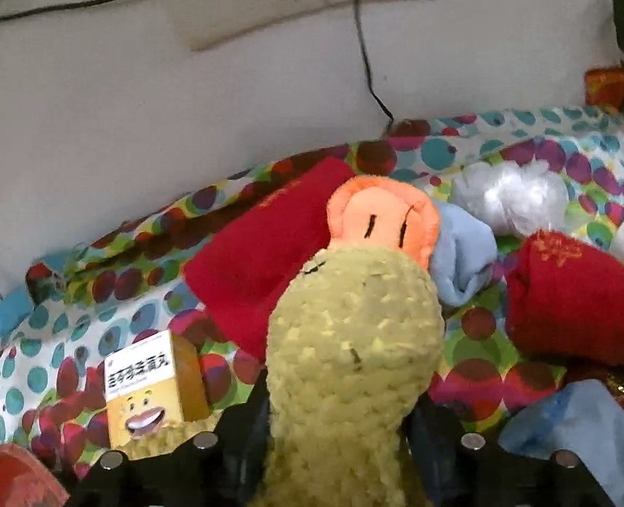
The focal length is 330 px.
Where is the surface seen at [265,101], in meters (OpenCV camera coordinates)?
(-0.033, -0.105, 0.206)

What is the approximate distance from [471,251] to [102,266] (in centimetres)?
27.5

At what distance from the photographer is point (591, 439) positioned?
0.07 m

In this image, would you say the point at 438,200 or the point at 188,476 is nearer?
the point at 188,476

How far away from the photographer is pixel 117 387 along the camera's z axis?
0.14 metres

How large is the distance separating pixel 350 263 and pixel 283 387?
0.139 feet

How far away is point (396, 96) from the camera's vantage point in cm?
22.3

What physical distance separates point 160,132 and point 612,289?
269mm

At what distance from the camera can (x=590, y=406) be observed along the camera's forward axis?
85 mm

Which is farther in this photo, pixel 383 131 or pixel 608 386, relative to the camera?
pixel 383 131

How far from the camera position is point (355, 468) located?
7.4cm

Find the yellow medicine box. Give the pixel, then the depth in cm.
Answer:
(153, 392), 13.6 cm

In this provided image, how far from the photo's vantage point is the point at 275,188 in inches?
8.61

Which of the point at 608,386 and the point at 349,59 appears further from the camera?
the point at 349,59

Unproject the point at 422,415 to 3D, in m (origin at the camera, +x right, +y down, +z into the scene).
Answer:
(0.032, 0.046, 0.082)

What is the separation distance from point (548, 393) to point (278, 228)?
0.503 feet

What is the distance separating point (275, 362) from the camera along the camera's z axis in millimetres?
91

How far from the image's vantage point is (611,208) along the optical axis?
0.16m

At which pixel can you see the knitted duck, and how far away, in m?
[345,381], 0.081 m
